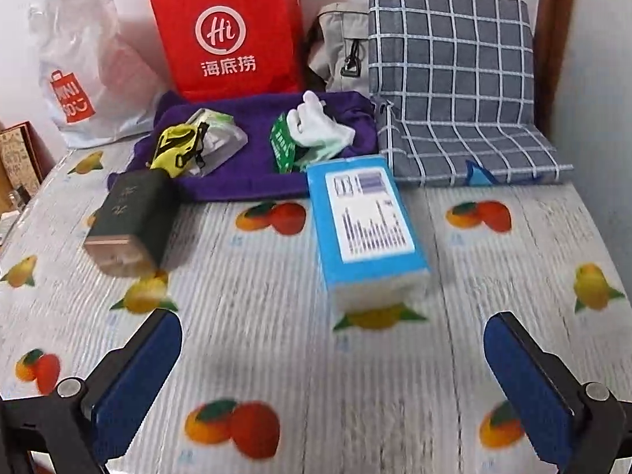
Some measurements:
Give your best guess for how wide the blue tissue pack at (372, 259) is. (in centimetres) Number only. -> 8.7
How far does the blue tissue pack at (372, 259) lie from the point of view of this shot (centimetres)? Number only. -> 29.7
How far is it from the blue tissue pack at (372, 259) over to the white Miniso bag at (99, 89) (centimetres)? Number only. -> 50.3
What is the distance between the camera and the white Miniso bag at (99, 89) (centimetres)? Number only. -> 46.3
